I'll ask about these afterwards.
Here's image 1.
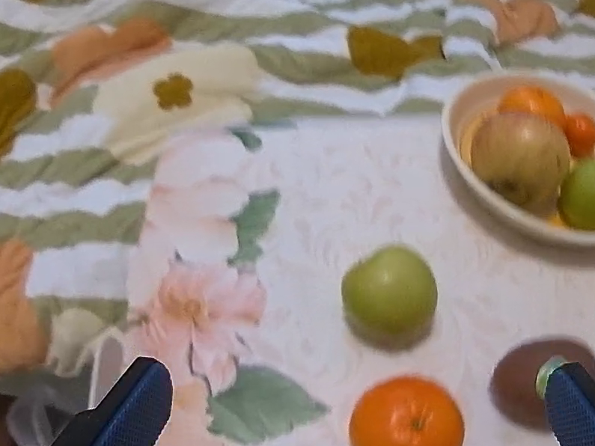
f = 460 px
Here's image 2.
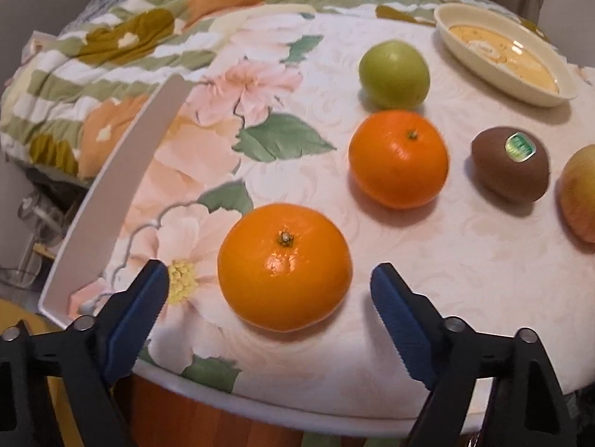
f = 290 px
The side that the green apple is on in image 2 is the right.
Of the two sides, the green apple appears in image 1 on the right.
